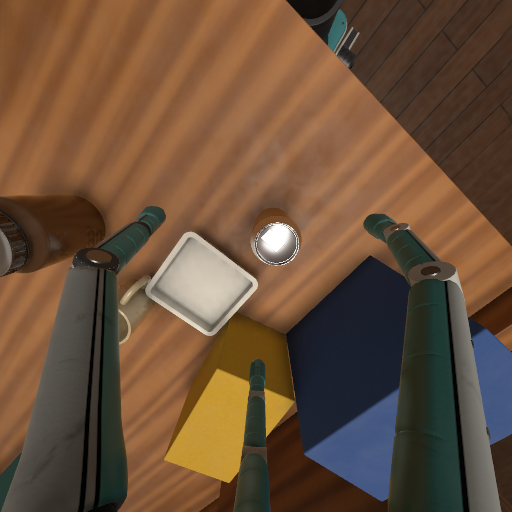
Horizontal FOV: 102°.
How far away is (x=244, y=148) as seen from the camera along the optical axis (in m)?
0.32

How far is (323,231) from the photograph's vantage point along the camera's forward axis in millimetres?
350

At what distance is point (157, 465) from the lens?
0.57 meters

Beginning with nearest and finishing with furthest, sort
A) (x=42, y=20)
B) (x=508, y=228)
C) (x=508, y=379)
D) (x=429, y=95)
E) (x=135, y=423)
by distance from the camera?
(x=508, y=379), (x=42, y=20), (x=135, y=423), (x=429, y=95), (x=508, y=228)

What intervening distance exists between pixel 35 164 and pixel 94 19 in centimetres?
22.7

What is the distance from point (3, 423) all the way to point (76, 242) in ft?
2.13

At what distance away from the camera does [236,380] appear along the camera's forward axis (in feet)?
0.91

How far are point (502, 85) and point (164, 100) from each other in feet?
5.47

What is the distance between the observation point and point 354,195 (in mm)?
330

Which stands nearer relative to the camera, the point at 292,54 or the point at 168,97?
the point at 292,54

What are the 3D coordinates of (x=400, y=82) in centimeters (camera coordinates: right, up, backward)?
(72.9, 87.6, -104.2)

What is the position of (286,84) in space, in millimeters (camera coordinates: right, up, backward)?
(43, 240, -288)

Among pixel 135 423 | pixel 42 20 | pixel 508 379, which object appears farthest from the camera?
pixel 135 423

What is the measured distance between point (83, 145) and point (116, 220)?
0.12 m

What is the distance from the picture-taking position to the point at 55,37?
28.2 cm

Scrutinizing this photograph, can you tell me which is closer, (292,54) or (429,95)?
(292,54)

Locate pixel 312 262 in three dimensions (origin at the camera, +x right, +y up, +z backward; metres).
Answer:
(0.101, -0.012, -0.368)

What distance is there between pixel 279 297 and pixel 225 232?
0.16 metres

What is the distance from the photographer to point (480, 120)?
1.08m

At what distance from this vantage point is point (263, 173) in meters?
0.33

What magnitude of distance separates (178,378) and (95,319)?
0.50 m

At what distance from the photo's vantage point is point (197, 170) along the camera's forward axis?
1.075ft

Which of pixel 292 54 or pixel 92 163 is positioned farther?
pixel 92 163
